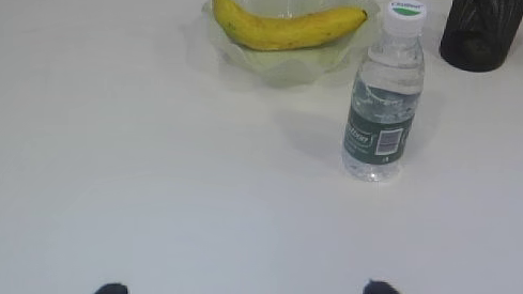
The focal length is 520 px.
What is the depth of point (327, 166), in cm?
54.8
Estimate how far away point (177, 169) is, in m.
0.552
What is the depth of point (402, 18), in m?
0.417
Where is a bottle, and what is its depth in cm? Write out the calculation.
Pixel: (384, 104)
Endpoints: (361, 179), (412, 0)
Apparent span = sqrt((412 - 361)^2 + (179 - 0)^2) = 186 px
Physical span ≈ 17.8 cm
Distance = focal length * physical span / apparent span = 520 * 17.8 / 186 = 49.8 cm
